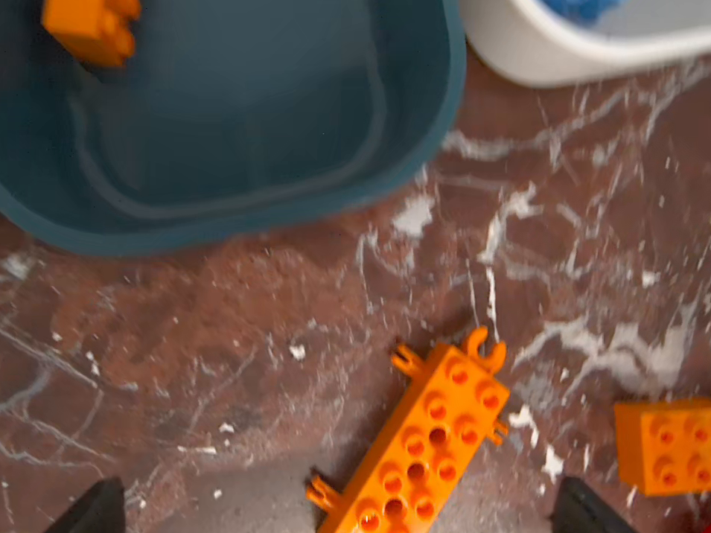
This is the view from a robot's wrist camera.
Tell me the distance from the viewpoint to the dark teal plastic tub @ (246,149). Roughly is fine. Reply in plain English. About 217 mm.
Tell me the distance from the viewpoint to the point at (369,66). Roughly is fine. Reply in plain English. About 225 mm.
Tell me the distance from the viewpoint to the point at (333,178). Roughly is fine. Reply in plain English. About 220 mm.
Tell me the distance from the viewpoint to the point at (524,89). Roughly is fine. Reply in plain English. About 240 mm.
